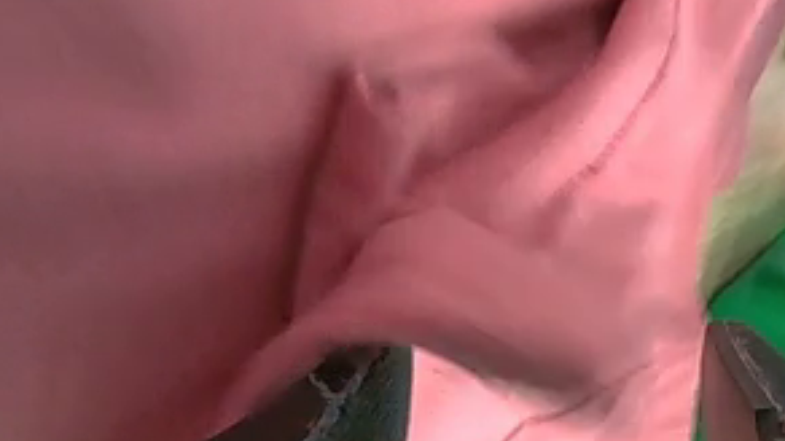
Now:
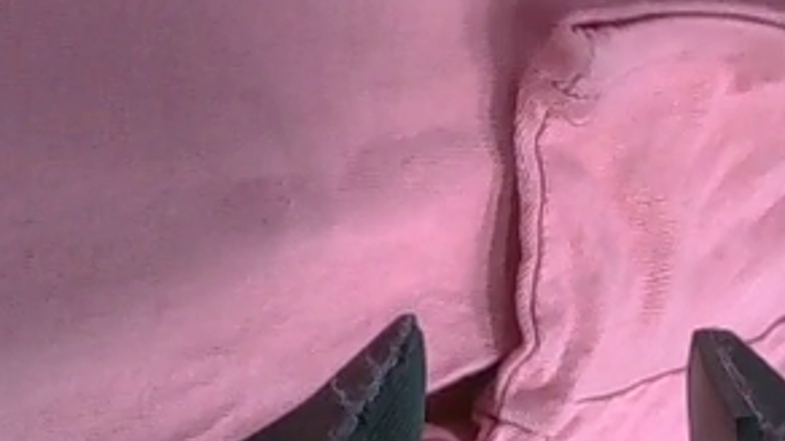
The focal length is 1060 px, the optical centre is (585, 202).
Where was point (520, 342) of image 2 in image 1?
out of view
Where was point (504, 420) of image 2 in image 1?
out of view
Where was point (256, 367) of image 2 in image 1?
out of view
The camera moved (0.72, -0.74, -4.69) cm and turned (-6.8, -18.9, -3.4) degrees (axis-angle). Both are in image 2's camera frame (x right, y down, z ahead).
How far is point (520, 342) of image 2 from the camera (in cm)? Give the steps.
Same point in image 1: out of view, so can't triangulate
Estimated depth ~ 19.9 cm
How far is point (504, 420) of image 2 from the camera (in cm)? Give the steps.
Same point in image 1: out of view, so can't triangulate
Estimated depth ~ 19.8 cm
